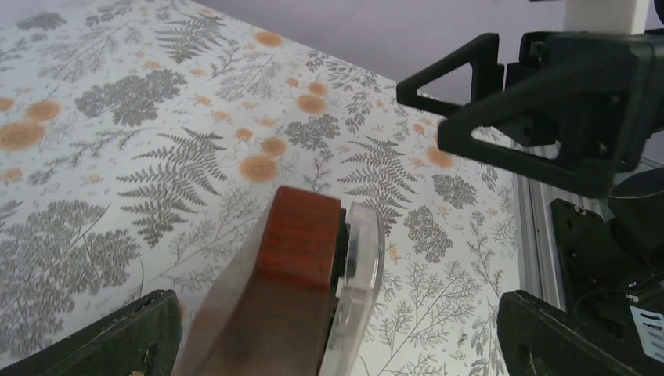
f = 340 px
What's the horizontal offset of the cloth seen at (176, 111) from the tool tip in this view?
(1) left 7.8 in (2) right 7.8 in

1

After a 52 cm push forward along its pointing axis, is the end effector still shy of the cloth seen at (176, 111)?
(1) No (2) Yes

1

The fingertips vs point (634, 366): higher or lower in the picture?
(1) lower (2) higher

2

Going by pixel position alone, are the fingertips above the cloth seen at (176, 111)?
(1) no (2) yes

1

